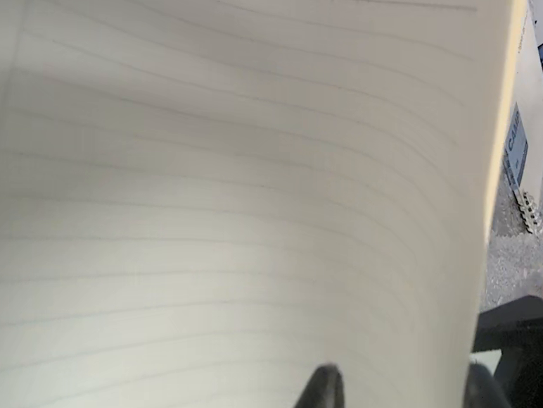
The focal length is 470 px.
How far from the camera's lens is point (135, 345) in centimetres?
14.5

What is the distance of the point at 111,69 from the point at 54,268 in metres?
0.047

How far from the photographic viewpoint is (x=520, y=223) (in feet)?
1.367

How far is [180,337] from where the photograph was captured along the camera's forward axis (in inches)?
6.07

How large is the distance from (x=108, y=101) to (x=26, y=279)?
42 millimetres

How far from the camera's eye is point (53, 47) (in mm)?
124

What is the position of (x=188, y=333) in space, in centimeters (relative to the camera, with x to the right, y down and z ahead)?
(-2.1, 3.4, 15.6)

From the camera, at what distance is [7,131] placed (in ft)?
0.395

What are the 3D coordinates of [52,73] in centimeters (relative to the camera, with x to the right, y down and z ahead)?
(-4.8, -2.9, 12.5)

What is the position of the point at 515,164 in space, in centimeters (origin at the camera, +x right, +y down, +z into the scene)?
(21.8, -3.1, 38.8)

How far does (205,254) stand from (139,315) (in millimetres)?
23

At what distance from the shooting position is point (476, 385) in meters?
0.084

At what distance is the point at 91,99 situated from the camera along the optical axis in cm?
13.2

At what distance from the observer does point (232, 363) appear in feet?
0.547

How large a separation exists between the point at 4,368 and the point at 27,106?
0.053 meters

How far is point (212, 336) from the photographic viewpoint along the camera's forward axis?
16.1cm
